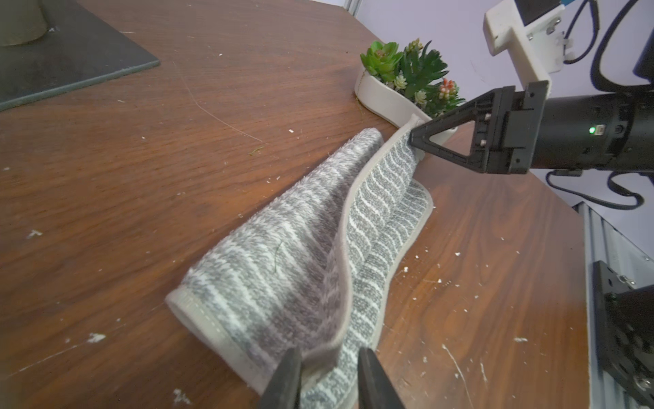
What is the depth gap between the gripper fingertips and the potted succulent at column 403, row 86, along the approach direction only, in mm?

306 mm.

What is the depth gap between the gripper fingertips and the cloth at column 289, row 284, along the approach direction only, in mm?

53 mm.

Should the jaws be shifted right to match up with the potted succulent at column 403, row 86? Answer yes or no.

Yes.

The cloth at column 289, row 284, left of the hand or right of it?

Left.

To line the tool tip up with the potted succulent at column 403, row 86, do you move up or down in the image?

Up.

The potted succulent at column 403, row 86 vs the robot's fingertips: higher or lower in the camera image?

Higher.

